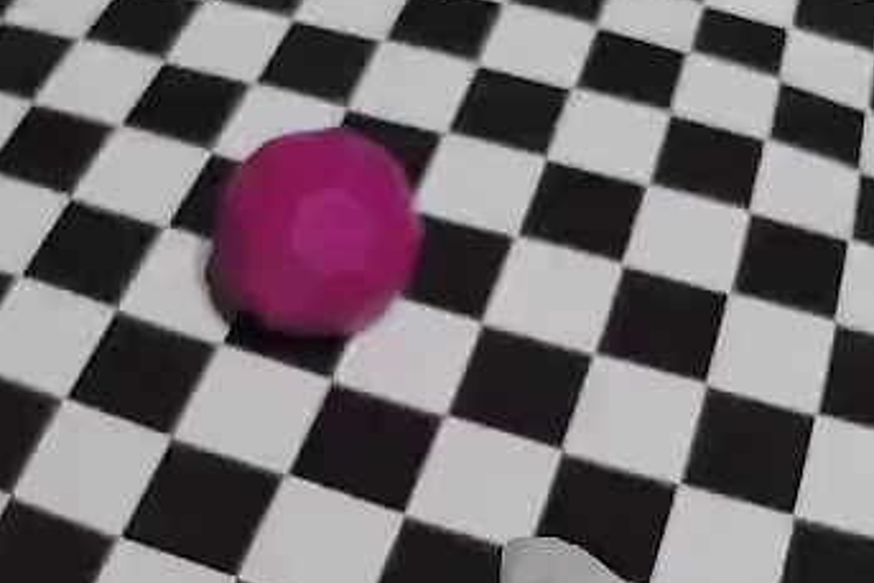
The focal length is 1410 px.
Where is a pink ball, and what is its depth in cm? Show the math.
Pixel: (314, 250)
Endpoints: (215, 232), (419, 232)
Apparent size = 419 - 215 = 204 px
Real size ≈ 3.3 cm
Depth = focal length * real size / apparent size = 1410 * 3.3 / 204 = 22.8 cm
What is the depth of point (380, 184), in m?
0.222
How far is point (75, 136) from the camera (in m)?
0.267
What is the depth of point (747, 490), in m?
0.220
